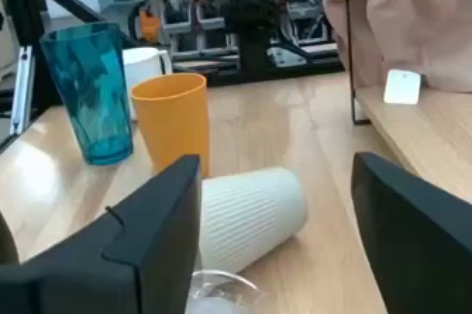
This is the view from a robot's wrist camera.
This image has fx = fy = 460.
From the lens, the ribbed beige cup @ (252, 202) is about 328 mm away.
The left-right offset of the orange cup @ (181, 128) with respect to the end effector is 60 mm to the left.
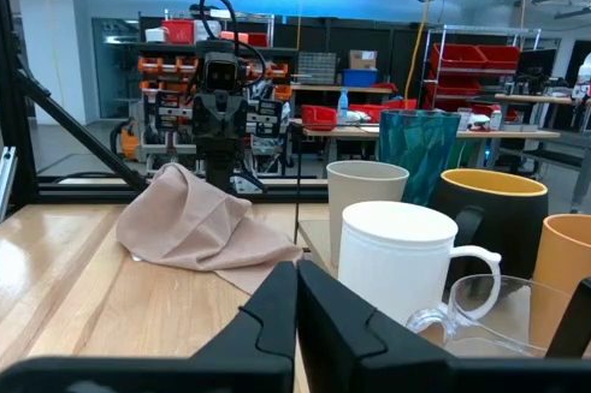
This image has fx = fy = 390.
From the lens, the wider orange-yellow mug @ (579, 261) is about 229 mm away.
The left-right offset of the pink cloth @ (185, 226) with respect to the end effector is 102 mm to the left.
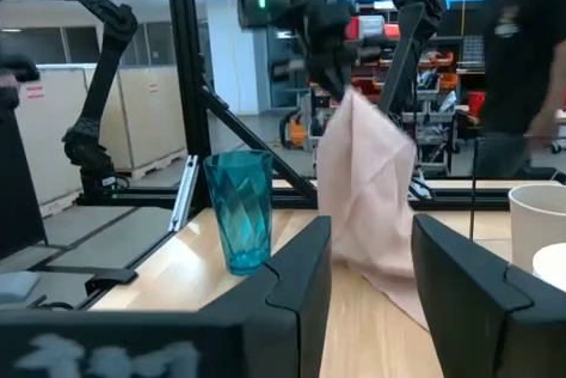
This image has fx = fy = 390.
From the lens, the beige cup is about 306 mm away.
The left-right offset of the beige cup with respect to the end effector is 172 mm to the right.
